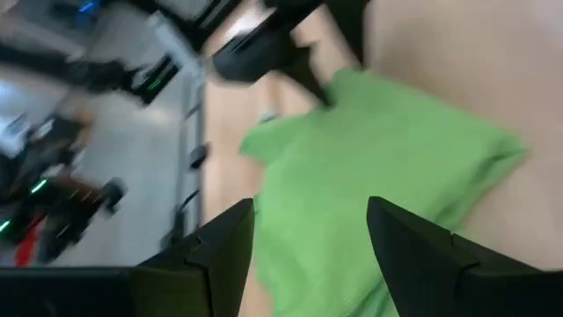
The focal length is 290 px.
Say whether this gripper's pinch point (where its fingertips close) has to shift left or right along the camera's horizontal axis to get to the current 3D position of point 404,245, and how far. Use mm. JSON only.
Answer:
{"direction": "right", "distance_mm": 24}

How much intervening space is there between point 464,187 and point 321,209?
114 mm

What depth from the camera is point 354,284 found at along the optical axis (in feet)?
0.712

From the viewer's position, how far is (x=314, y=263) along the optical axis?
24.8cm

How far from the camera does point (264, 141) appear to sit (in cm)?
34.8

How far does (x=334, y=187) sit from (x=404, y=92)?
4.07 inches

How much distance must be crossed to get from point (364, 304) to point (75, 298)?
219mm

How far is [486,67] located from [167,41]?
525mm

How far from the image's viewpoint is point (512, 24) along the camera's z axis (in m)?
0.208

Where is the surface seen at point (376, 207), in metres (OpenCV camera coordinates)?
(0.032, 0.016, 0.097)

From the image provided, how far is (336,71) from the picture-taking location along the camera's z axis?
298 millimetres

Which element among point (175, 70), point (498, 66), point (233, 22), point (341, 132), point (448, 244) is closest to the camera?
point (448, 244)

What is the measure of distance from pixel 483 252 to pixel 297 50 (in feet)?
0.596

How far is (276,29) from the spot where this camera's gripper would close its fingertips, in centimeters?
14.2

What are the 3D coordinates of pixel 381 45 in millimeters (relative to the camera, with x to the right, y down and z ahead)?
(100, -116, 285)

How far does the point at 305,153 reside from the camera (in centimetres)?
28.9

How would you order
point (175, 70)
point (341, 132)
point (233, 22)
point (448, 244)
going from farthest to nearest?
point (175, 70) → point (233, 22) → point (341, 132) → point (448, 244)

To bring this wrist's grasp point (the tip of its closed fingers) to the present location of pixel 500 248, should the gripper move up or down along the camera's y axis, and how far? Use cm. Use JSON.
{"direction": "down", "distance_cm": 3.7}

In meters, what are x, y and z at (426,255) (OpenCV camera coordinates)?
(0.035, 0.023, 0.069)

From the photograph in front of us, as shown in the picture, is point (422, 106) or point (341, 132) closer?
point (422, 106)

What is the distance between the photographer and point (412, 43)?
0.261 metres

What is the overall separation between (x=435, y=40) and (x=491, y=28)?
0.132 ft

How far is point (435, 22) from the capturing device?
25.0 centimetres

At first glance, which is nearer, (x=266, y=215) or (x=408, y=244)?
(x=408, y=244)

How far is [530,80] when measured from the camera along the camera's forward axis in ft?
0.628

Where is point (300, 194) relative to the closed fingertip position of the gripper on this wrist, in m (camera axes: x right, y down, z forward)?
(0.007, 0.014, 0.169)
